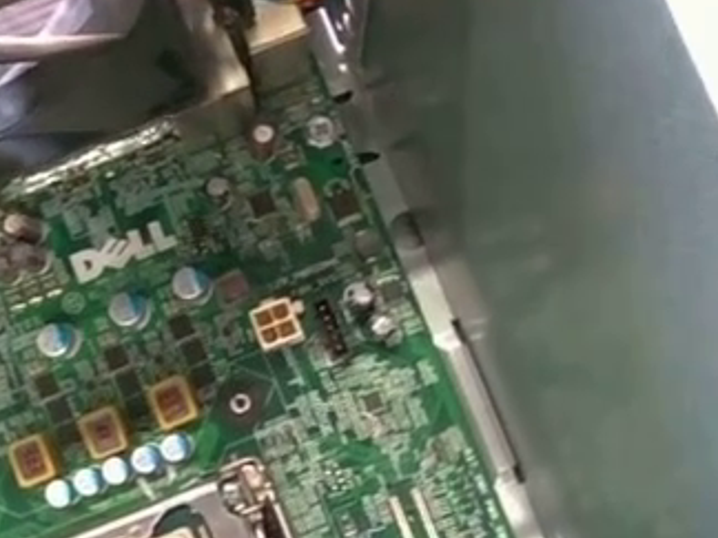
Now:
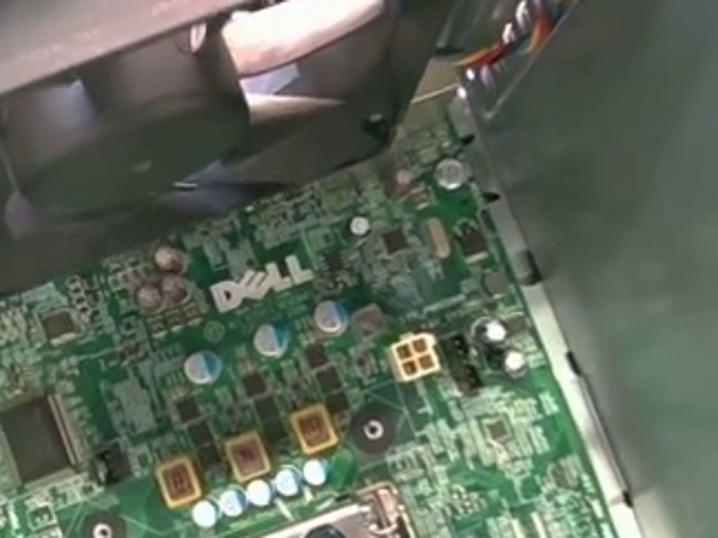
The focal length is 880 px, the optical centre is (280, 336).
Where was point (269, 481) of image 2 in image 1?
[125, 458]
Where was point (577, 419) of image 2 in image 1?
[460, 390]
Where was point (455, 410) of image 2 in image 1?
[327, 381]
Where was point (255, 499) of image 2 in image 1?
[111, 477]
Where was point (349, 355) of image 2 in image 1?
[214, 324]
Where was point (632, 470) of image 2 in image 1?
[522, 444]
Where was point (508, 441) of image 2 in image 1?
[384, 414]
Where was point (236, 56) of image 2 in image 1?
out of view
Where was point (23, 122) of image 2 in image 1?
out of view
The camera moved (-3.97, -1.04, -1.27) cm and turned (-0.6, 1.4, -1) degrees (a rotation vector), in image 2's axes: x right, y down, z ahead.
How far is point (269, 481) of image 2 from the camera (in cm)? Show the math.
In image 1: (125, 458)
Lens distortion: small
Without the rotation = (125, 458) rotated by (0.6, -1.4, 1) degrees = (101, 446)
Disparity in x = 101 - 269 = -168 px
Pixels from centre = 101 - 280 = -179 px
Depth = (focal length * move right - pixels from centre * move ahead) / disparity = (880 * (-3.97) - (-179) * (-1.27)) / (-168) = (-3493.6 - 227.33) / (-168) = -3720.93 / (-168) = 22.1 cm
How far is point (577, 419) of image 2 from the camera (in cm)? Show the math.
In image 1: (460, 390)
Lens distortion: small
Without the rotation = (460, 390) rotated by (0.6, -1.4, 1) degrees = (437, 383)
Disparity in x = 437 - 577 = -140 px
Pixels from centre = 437 - 280 = 157 px
Depth = (focal length * move right - pixels from centre * move ahead) / disparity = (880 * (-3.97) - 157 * (-1.27)) / (-140) = (-3493.6 - (-199.39)) / (-140) = -3294.21 / (-140) = 23.5 cm
